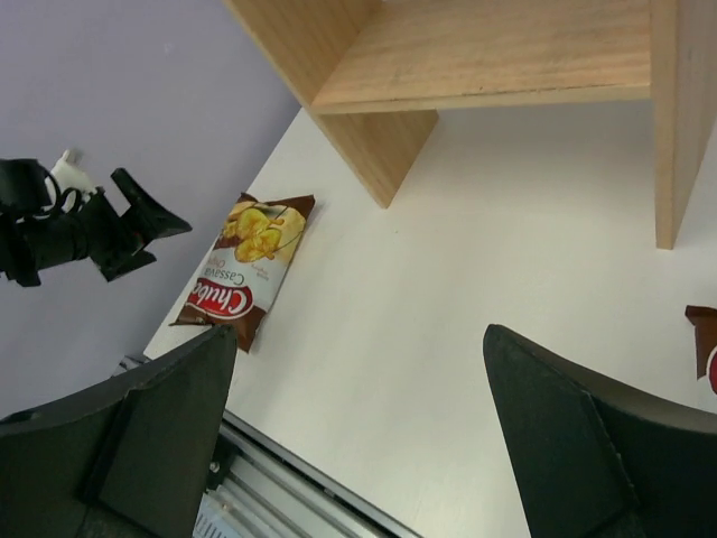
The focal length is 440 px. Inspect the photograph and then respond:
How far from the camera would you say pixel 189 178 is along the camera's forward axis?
2.961ft

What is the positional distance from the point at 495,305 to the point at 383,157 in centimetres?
28.9

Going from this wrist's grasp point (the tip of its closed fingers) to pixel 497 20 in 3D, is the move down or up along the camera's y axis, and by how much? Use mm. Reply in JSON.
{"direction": "up", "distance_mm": 276}

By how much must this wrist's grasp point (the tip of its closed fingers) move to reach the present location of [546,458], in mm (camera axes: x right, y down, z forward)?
(43, 22, -51)

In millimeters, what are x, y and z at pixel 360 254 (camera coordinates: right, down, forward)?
(-4, -29, 678)

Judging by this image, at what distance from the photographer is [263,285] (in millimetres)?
703

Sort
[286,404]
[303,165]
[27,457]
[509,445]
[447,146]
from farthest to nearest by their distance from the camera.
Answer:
[303,165] > [447,146] > [286,404] > [509,445] > [27,457]

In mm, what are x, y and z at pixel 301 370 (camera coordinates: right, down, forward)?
(-86, 136, 618)

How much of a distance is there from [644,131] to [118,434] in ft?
2.093

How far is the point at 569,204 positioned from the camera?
53.9cm

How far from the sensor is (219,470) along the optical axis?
23.15 inches

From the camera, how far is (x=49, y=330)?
758 millimetres

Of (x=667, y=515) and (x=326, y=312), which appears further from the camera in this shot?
(x=326, y=312)

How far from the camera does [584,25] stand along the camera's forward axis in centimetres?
37.4

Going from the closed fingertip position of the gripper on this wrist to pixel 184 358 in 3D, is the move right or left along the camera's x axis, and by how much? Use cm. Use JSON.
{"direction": "left", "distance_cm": 4.2}

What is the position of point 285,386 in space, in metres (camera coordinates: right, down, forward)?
(-0.110, 0.159, 0.619)

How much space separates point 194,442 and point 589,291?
1.515 ft

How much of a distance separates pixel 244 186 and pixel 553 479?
99.2cm

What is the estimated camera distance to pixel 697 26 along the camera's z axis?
0.311m

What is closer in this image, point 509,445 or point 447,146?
point 509,445

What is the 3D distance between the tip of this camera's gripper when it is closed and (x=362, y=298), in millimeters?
482

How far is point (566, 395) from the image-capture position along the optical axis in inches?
3.47

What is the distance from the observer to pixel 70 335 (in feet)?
2.569

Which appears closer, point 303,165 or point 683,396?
point 683,396

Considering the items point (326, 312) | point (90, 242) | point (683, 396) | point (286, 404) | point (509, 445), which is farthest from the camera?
point (326, 312)

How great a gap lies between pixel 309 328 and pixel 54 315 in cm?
47.3

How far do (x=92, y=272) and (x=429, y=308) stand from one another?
0.625 m
